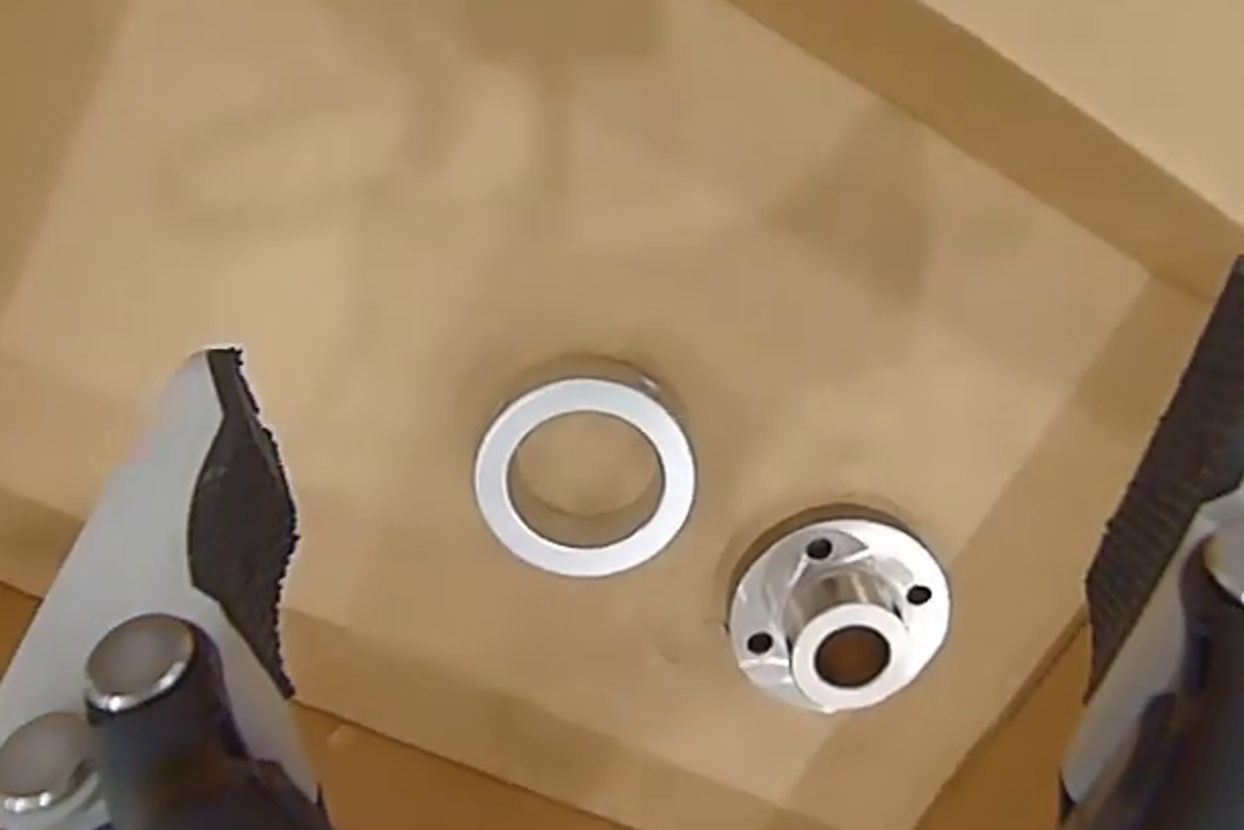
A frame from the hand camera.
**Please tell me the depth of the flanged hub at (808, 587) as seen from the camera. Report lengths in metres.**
0.238 metres

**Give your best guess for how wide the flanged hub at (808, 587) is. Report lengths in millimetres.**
55 millimetres

